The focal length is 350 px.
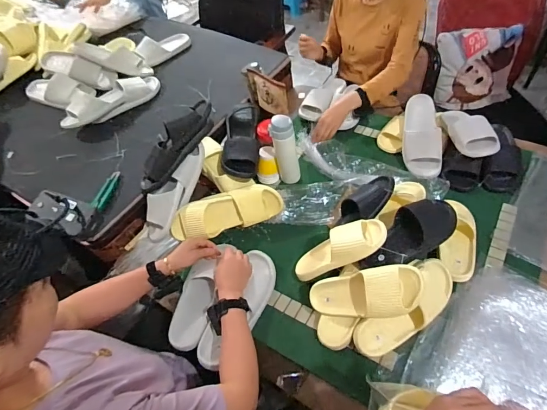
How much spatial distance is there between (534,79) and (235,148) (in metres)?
1.709

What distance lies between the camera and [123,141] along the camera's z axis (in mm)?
1113

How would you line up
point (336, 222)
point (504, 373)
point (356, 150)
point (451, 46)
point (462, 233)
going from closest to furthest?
point (504, 373) → point (462, 233) → point (336, 222) → point (356, 150) → point (451, 46)

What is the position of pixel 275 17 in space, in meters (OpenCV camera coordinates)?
(0.015, -0.854, 1.596)

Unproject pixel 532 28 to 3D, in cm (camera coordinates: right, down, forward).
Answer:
(98.9, -67.5, 124.1)

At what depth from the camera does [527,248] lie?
0.789 meters

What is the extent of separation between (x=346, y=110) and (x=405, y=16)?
0.364 meters

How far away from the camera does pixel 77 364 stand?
1.937 ft

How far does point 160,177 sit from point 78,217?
48.1cm

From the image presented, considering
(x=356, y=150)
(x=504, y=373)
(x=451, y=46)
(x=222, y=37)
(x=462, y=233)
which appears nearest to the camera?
(x=504, y=373)

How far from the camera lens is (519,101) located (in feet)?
4.358

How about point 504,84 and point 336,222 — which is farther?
point 504,84

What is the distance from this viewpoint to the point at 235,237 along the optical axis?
96.6 centimetres

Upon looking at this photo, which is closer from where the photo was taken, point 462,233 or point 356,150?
point 462,233

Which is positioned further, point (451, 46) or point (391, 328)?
point (451, 46)

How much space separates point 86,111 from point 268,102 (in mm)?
572

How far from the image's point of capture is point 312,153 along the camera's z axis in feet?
3.572

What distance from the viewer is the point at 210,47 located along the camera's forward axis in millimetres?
1406

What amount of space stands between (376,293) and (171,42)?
1200 millimetres

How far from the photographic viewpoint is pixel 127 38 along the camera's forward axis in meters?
1.382

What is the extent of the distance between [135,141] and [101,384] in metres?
0.744

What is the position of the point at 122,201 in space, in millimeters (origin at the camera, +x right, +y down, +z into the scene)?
(-407, -10, 1001)

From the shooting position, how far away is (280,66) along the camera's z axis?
1.246m
